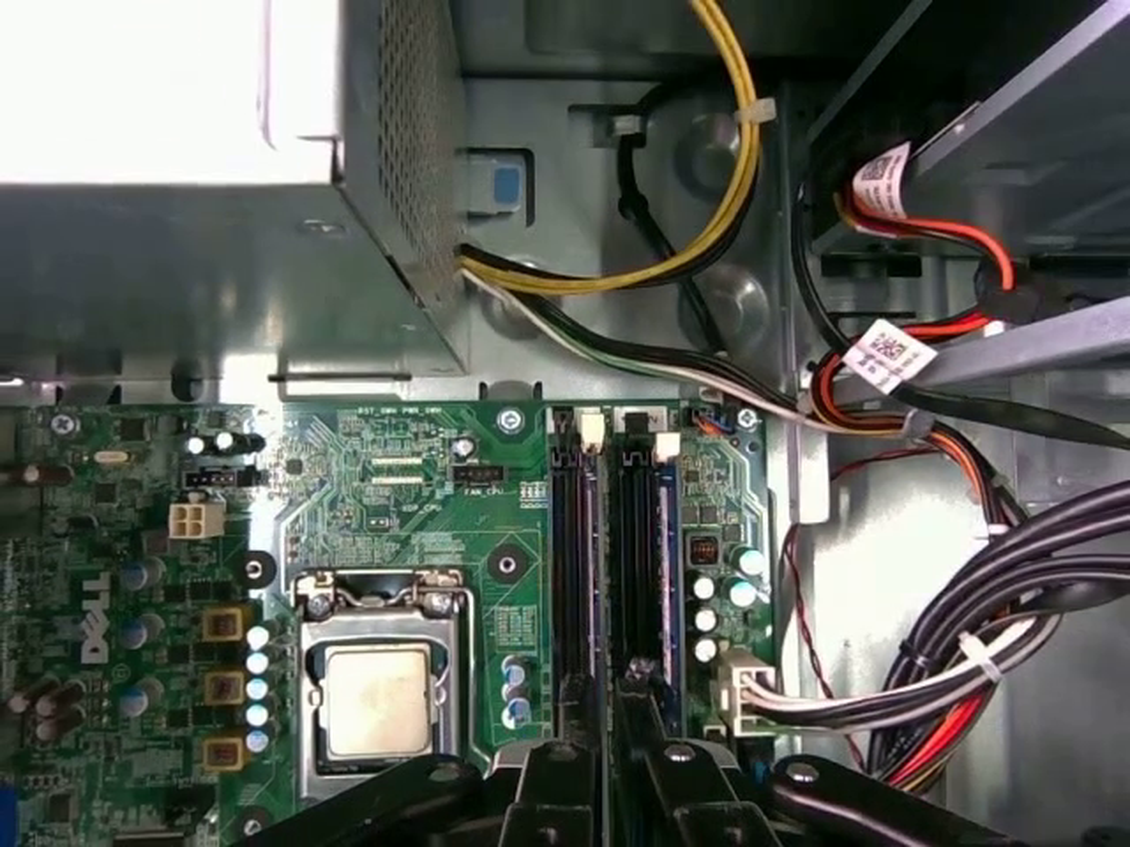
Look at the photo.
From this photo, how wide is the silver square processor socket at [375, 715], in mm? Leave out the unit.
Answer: 31
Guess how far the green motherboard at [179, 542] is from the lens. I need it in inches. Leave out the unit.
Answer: 8.1
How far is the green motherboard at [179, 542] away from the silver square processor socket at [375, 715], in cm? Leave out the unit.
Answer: 7.7
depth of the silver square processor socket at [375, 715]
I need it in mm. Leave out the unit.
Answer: 201
